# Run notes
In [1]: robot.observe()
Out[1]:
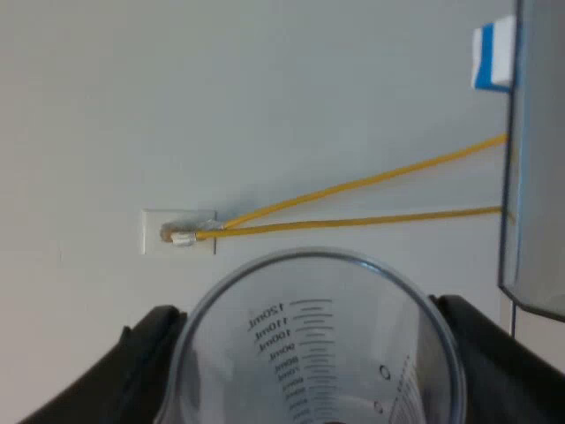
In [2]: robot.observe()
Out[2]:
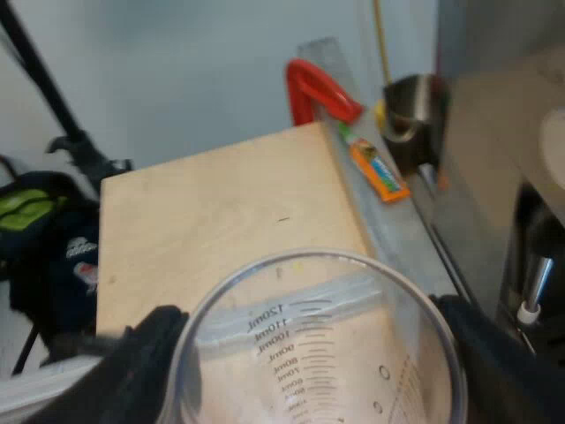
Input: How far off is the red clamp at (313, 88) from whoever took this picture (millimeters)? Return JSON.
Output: {"answer_mm": 604}
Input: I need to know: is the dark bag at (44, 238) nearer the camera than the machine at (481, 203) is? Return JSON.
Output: {"answer": false}
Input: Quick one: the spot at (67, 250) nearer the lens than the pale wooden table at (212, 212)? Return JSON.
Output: {"answer": false}
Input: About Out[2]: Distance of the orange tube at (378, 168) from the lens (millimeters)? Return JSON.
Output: {"answer_mm": 522}
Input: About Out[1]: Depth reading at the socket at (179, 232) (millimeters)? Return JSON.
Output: {"answer_mm": 845}
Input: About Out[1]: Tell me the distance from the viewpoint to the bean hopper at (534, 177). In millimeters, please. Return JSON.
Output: {"answer_mm": 179}
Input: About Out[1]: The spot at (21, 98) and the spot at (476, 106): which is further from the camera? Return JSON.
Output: {"answer": "spot at (476, 106)"}
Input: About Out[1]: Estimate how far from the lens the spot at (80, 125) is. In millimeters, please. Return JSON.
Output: {"answer_mm": 849}
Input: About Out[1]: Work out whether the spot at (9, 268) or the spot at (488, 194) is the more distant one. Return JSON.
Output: {"answer": "spot at (488, 194)"}
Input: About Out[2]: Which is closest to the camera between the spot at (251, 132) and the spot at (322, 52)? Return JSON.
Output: {"answer": "spot at (322, 52)"}
